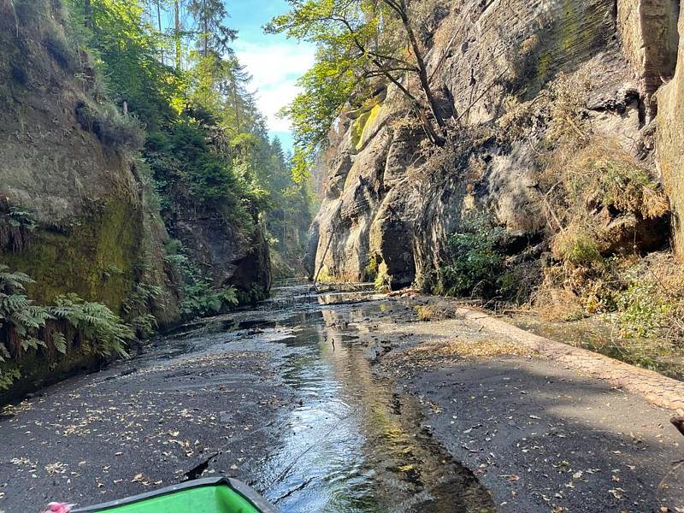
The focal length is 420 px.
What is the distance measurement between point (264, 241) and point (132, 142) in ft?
40.6

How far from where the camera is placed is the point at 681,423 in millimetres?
2869

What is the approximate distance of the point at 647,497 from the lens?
2.68 meters

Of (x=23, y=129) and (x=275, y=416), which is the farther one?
(x=23, y=129)

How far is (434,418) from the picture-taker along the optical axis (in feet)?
14.7

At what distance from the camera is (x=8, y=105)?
819 cm

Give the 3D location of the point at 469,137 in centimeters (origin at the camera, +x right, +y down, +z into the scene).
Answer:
(521, -486, 1700)

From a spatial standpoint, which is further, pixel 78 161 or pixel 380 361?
pixel 78 161

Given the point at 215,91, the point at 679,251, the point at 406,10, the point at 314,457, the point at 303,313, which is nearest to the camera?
the point at 314,457

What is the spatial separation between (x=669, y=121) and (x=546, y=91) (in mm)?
6884

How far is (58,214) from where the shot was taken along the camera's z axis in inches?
318

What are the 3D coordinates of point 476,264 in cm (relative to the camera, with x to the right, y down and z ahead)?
(410, 25, 1271)

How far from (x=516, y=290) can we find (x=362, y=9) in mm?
14516

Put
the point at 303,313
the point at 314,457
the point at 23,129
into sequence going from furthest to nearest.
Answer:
1. the point at 303,313
2. the point at 23,129
3. the point at 314,457

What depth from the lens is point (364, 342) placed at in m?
8.92

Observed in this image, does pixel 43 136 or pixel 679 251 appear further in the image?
pixel 43 136

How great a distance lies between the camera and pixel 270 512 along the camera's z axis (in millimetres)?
2016

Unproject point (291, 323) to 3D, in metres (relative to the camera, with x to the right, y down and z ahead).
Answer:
(-1.58, 2.09, 12.98)

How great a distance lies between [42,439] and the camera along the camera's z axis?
14.6 ft

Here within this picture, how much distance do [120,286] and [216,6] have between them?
2709 cm

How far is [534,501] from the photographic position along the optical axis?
2.83 metres

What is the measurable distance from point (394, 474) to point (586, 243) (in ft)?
24.2

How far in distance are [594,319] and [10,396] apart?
10011 mm
